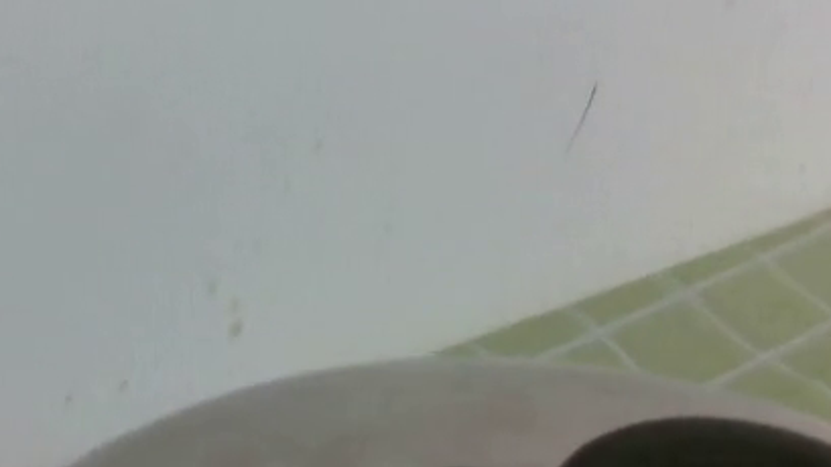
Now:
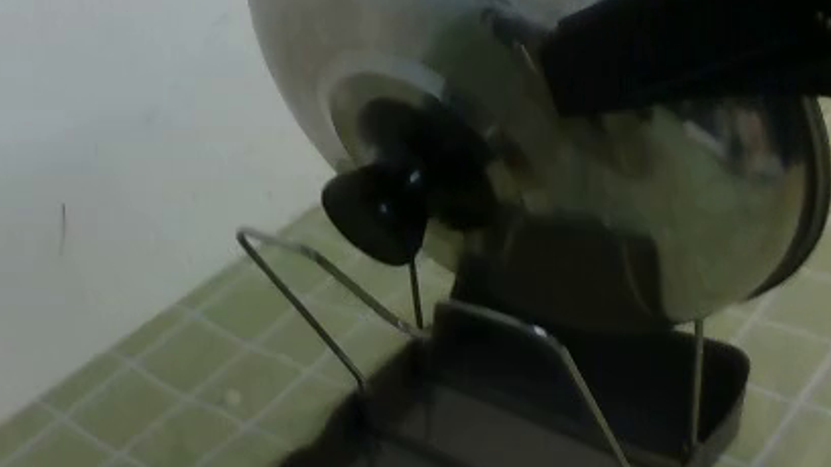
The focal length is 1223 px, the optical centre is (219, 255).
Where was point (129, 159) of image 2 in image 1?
[661, 105]
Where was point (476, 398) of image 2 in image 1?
out of view
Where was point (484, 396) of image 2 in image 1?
out of view
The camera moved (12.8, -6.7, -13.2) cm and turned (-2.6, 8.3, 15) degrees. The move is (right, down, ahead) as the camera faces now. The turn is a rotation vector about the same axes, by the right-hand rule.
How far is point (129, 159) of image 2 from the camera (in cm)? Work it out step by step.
Match in image 1: (661, 105)
Lens distortion: small
Corrected for the turn = (661, 105) rotated by (2.6, -8.3, -15) degrees = (416, -28)
Shift in x = 416 - 129 = 287 px
Pixels from centre = 416 - 219 = 197 px
Depth = (focal length * move right - pixels from centre * move ahead) / shift = (1223 * 12.8 - 197 * (-13.2)) / 287 = (15654.4 - (-2600.4)) / 287 = 18254.8 / 287 = 63.6 cm
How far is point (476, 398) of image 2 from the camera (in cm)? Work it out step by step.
Match in image 1: out of view, so can't triangulate
Estimated depth: about 61.9 cm
